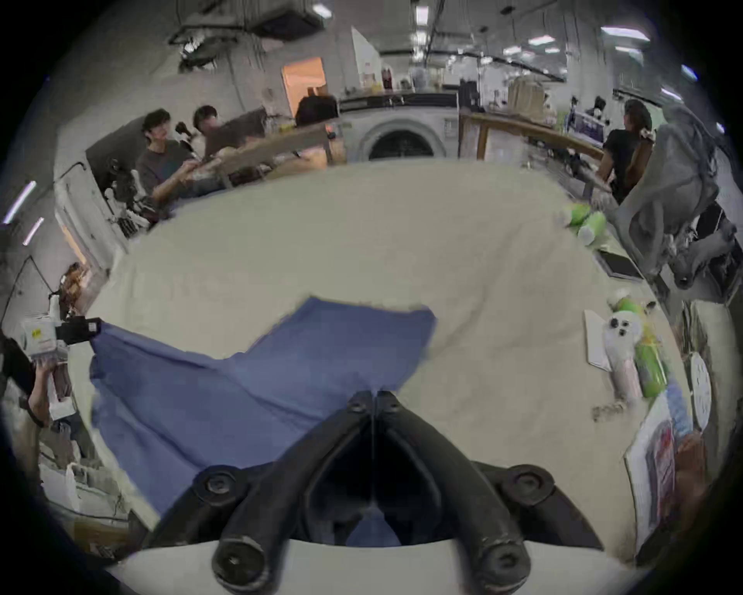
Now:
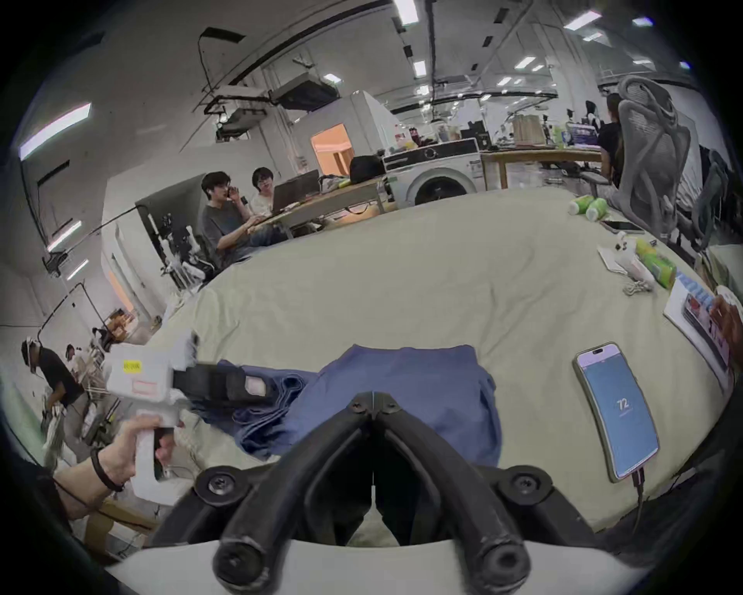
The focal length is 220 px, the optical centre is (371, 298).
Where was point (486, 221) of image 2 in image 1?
[437, 208]
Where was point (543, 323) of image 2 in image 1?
hidden
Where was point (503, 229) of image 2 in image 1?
[455, 232]
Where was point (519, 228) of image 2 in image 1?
[480, 234]
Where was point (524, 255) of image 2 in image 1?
[469, 299]
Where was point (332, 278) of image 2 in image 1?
[220, 278]
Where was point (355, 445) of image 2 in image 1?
on the gripper
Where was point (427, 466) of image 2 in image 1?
on the gripper
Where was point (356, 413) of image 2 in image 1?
on the gripper
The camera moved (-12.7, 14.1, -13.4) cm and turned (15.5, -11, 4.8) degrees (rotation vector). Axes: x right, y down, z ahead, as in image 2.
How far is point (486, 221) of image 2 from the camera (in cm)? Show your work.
In image 1: (437, 208)
Lens distortion: too large to triangulate
Estimated depth ≈ 57.7 cm
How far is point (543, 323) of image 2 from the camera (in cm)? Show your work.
In image 1: hidden, so can't triangulate
Estimated depth ≈ 23.4 cm
